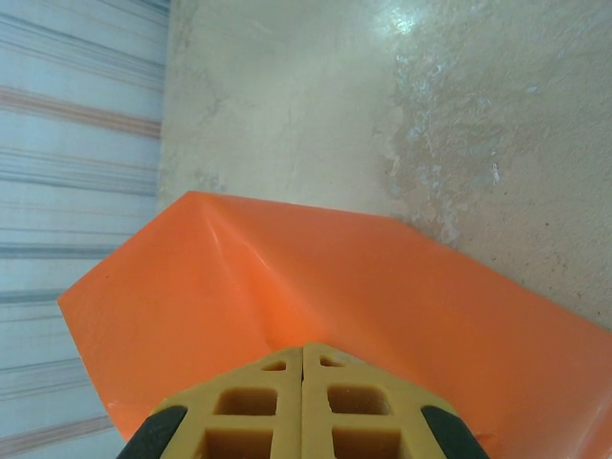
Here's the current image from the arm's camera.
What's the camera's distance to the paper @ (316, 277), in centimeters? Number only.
12.7
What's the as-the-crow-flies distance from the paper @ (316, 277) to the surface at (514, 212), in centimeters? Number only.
13.7
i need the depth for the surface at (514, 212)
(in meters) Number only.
0.203
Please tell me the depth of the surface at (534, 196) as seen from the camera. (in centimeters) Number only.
19.6
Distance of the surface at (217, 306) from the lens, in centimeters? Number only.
13.0
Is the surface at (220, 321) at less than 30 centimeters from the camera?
yes
